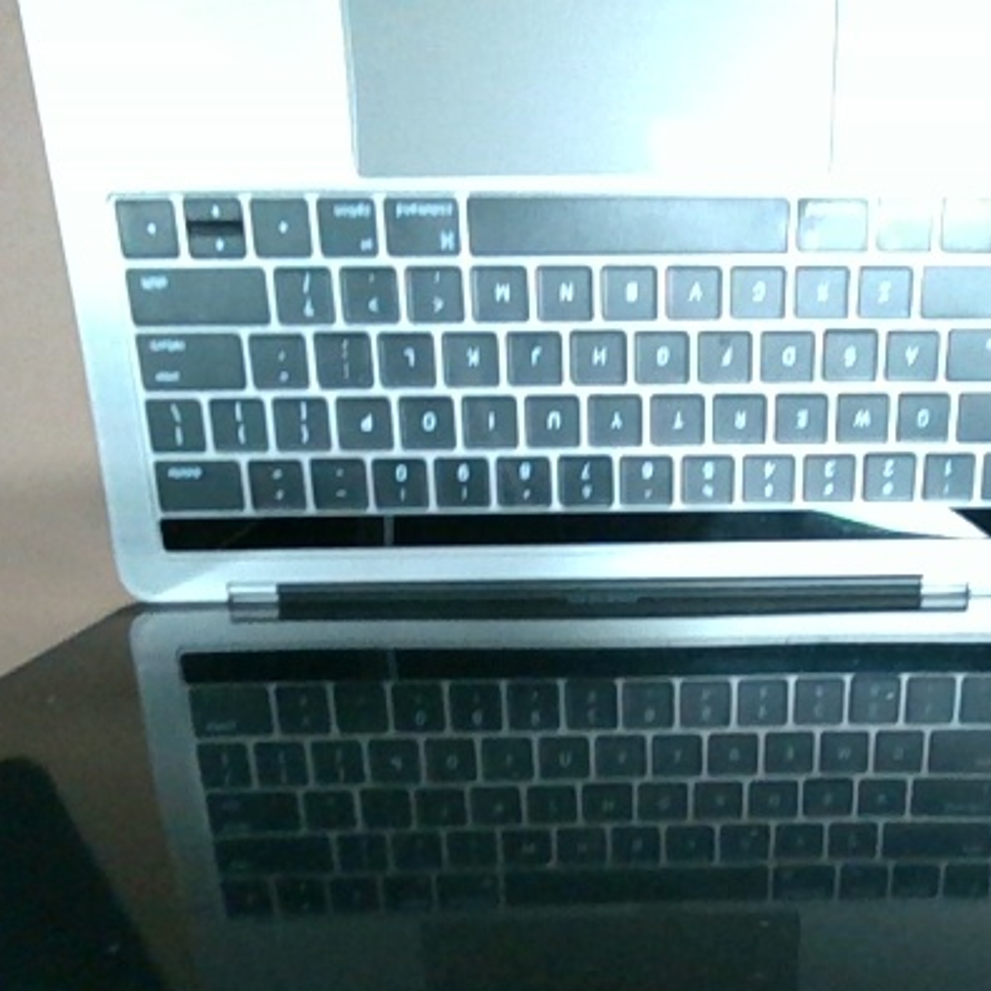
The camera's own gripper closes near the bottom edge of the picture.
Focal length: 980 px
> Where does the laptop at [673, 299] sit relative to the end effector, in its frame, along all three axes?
Shift 2.1 cm right, 14.2 cm up and 13.1 cm forward.
